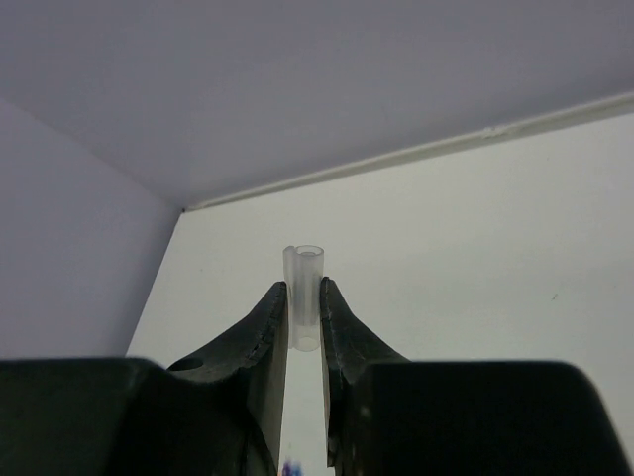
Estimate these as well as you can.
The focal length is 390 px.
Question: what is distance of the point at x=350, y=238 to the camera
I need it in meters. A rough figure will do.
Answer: around 0.50 m

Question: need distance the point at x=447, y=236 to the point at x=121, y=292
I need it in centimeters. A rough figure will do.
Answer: around 57 cm

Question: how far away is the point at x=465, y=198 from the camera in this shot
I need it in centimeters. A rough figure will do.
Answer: around 43 cm

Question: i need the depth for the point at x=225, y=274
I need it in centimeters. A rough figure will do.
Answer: around 61 cm

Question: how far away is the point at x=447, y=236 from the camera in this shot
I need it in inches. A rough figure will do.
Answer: around 17 in

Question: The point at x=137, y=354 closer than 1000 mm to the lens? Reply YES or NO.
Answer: YES

